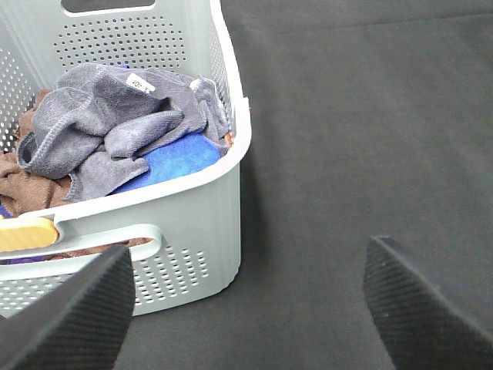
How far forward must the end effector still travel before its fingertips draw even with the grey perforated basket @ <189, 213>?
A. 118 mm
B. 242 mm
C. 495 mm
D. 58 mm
A
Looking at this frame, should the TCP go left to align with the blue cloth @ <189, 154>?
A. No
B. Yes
B
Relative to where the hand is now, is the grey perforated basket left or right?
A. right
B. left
B
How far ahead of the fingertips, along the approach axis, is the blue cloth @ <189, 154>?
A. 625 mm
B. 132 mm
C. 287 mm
C
